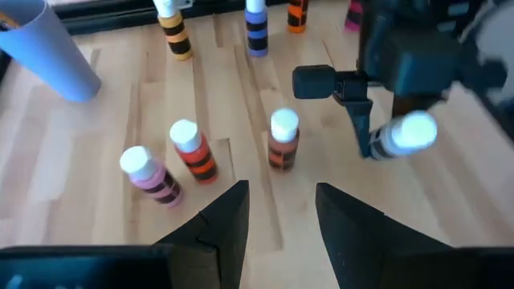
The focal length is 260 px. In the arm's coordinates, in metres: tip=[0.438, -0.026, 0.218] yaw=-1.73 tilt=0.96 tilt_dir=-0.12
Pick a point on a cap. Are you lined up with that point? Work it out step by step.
Cap: pixel (284, 116)
Spot straight below the gripper: (282, 273)
Error right in the picture ≈ 0.009 m
Error up in the picture ≈ 0.122 m
Picture right, in the arm's axes = (cos(yaw), sin(yaw)) = (cos(-1.73), sin(-1.73)) = (-0.159, -0.987)
Picture up, in the arm's axes = (-sin(yaw), cos(yaw)) = (0.987, -0.159)
Move = error right · picture right + error up · picture up = 0.009 · (-0.159, -0.987) + 0.122 · (0.987, -0.159) = (0.119, -0.028) m
Target = tip + move = (0.438, -0.026) + (0.119, -0.028) = (0.557, -0.054) m
Length of the move = √(0.119² + (-0.028)²) = 0.122 m
Lined up (within 0.02 m)? 0.122 ≥ 0.02, so no
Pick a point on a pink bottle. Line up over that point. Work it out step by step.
Pink bottle: pixel (150, 177)
Spot straight below the gripper: (282, 273)
Error right in the picture ≈ -0.122 m
Error up in the picture ≈ 0.072 m
Picture right, in the arm's axes = (cos(yaw), sin(yaw)) = (cos(-1.73), sin(-1.73)) = (-0.159, -0.987)
Picture up, in the arm's axes = (-sin(yaw), cos(yaw)) = (0.987, -0.159)
Move = error right · picture right + error up · picture up = -0.122 · (-0.159, -0.987) + 0.072 · (0.987, -0.159) = (0.090, 0.109) m
Target = tip + move = (0.438, -0.026) + (0.090, 0.109) = (0.528, 0.083) m
Length of the move = √(0.090² + 0.109²) = 0.141 m
Already lined up (within 0.02 m)? 0.141 ≥ 0.02, so no
